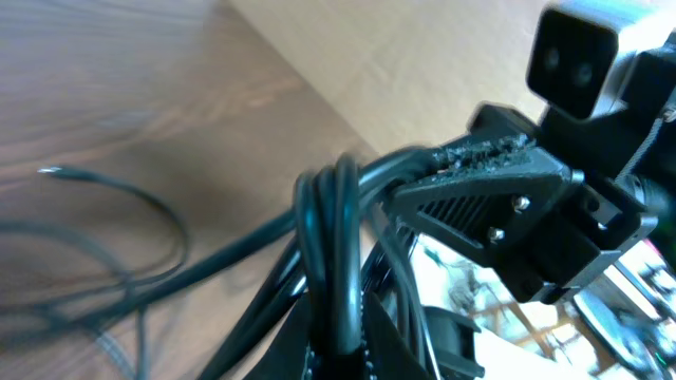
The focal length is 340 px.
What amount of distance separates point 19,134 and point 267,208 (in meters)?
0.288

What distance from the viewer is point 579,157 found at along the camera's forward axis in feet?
0.558

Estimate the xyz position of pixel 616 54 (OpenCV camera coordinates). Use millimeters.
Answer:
(105, -52, 129)

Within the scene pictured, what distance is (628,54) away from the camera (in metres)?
0.130

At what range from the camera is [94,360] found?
280 millimetres

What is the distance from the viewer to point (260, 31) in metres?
0.870

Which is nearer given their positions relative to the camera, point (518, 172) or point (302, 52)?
point (518, 172)

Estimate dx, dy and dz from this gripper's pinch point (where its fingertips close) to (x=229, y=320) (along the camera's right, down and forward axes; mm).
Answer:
(-120, 108, 279)

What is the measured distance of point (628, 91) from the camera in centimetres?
14.0

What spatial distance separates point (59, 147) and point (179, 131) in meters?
0.149

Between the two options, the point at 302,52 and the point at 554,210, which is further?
the point at 302,52

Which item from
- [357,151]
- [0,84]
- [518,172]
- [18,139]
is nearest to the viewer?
[518,172]

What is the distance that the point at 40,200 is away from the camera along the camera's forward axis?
325 millimetres

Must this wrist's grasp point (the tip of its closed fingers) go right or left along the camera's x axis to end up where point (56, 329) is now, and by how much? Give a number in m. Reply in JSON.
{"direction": "left", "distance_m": 0.230}

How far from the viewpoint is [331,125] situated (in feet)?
2.676

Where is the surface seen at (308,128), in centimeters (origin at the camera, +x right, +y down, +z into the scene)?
(-6.8, -13.4, 73.8)

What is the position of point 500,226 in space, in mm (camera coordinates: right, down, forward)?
(79, 18, 169)

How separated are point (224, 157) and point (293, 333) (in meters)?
0.486

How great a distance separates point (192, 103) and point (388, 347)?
1.856 feet

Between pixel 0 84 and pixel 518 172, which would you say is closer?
pixel 518 172

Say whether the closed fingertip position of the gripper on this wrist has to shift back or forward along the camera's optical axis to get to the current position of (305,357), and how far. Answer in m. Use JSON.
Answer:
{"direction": "back", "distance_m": 0.033}

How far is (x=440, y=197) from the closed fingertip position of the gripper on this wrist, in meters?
0.078

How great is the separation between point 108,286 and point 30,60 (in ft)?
0.991

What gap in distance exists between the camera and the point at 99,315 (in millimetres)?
301

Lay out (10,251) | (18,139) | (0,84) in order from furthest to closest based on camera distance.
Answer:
(0,84)
(18,139)
(10,251)

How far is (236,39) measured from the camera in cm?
76.9
